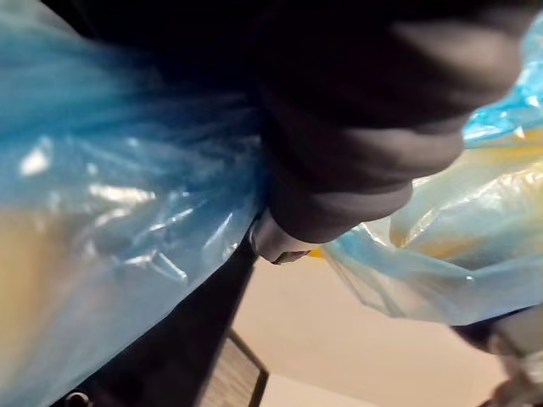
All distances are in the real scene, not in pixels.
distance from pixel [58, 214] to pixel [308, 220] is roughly 0.088 metres
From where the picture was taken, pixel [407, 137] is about 0.063 metres away.
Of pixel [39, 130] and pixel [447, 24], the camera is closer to pixel [447, 24].
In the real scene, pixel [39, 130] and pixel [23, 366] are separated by 0.078 metres, point to point.
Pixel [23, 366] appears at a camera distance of 0.081 metres.
